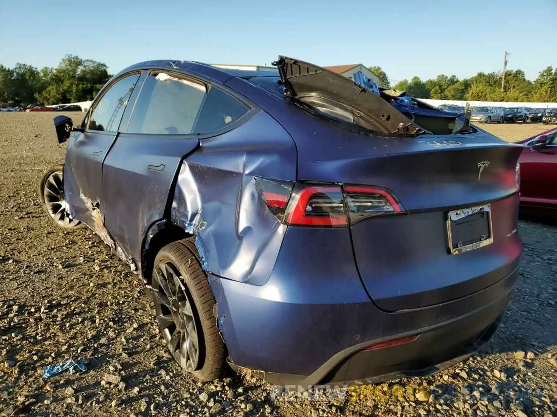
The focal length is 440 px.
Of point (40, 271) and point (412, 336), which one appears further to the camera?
point (40, 271)

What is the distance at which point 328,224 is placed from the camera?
5.73ft

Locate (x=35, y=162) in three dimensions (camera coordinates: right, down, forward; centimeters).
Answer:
(-549, -105, 998)

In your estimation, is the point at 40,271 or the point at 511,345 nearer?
the point at 511,345

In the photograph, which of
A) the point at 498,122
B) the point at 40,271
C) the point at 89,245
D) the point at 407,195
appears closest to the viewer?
the point at 407,195

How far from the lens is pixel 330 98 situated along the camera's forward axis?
2170 millimetres

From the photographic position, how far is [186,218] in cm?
227

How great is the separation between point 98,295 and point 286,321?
2.24 m

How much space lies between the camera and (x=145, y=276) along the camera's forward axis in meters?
2.81

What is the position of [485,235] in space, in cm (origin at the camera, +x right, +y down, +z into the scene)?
(99, 13, 212)

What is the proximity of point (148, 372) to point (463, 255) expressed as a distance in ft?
5.87

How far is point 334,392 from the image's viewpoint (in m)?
2.34

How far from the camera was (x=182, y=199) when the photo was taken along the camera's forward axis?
2.31 metres

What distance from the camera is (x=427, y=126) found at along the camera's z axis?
2.48m

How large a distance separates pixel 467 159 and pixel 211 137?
4.13ft

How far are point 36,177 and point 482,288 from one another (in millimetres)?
8203

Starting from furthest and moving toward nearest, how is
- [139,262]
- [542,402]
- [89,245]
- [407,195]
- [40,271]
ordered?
[89,245] → [40,271] → [139,262] → [542,402] → [407,195]

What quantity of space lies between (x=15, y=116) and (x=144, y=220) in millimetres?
38978

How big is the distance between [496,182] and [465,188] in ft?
0.99

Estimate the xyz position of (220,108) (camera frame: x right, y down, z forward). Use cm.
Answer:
(-31, -55, 241)

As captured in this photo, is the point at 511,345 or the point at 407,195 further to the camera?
the point at 511,345

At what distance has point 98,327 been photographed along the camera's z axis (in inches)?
116

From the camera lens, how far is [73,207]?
4.20 metres
